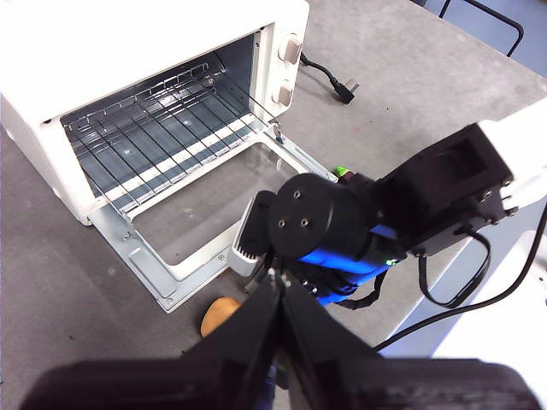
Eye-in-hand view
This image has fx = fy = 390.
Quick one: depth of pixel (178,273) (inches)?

17.4 inches

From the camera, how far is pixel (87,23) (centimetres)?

42.3 centimetres

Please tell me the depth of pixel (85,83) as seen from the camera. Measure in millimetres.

369 millimetres

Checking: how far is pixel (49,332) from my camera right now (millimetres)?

434 millimetres

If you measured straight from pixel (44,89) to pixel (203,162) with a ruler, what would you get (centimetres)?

22.4 centimetres

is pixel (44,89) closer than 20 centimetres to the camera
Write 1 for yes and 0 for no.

0

